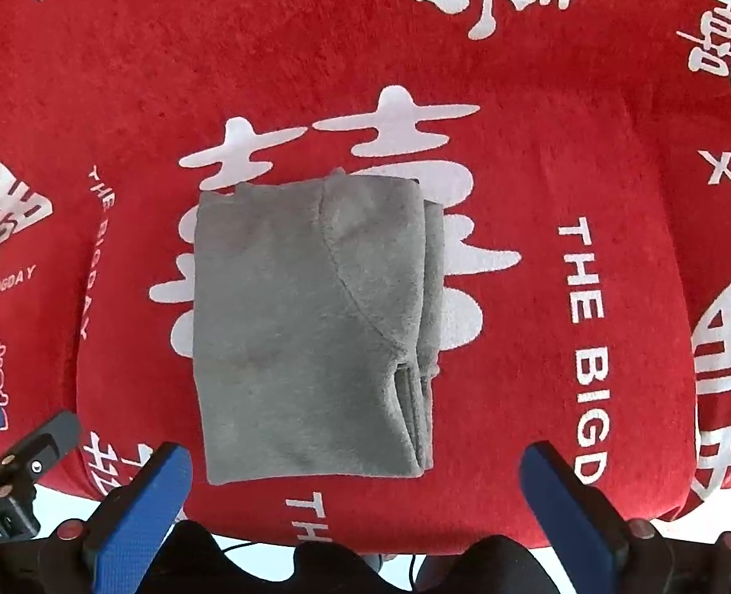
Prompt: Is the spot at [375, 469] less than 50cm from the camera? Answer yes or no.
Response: yes

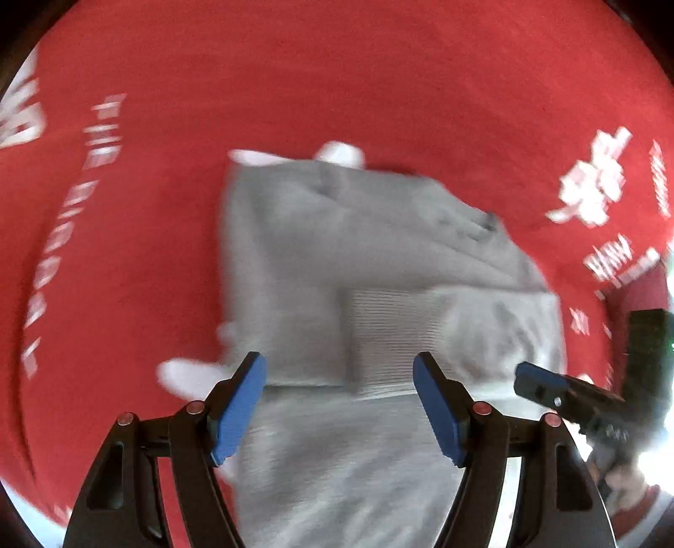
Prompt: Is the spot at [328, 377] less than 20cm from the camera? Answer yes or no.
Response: yes

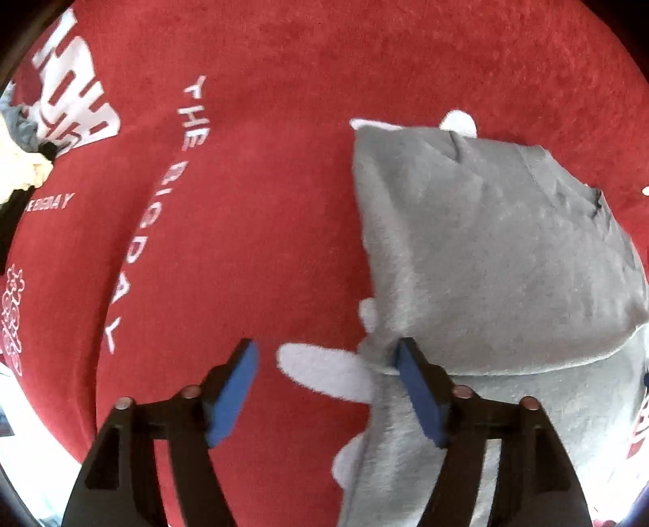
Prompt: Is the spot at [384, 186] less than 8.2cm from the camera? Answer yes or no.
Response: no

